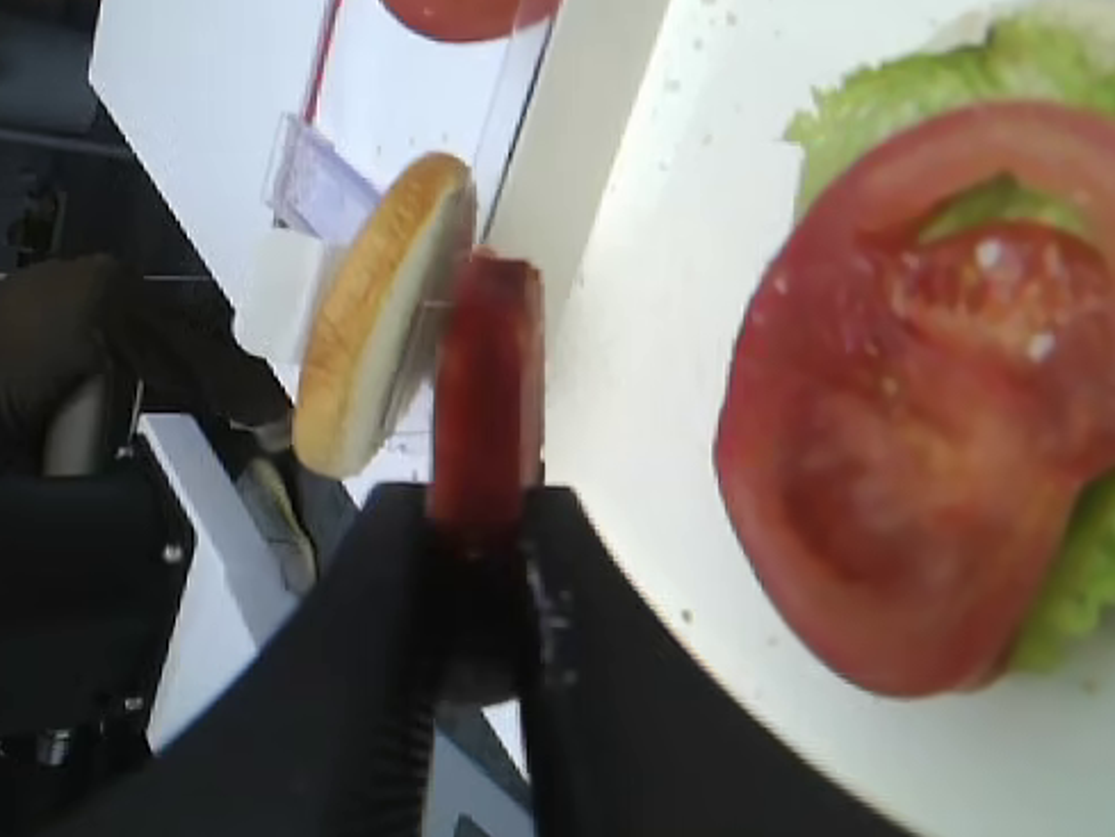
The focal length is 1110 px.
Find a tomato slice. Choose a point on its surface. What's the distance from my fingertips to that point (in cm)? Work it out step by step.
Where the fingertips would meet: at (476, 572), depth ≈ 11.9 cm
Tomato slice: at (931, 395), depth ≈ 16.3 cm
Forward = object depth - fingertip depth = 16.3 - 11.9 = 4.4 cm
Right of the fingertips ≈ 6.6 cm
Down from the fingertips ≈ -1.4 cm
Distance = sqrt(forward^2 + right^2 + down^2) = sqrt(4.4^2 + 6.6^2 + (-1.4)^2) = 8.1 cm
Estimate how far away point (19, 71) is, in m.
3.190
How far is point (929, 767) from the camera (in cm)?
19.2
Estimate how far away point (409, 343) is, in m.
0.290
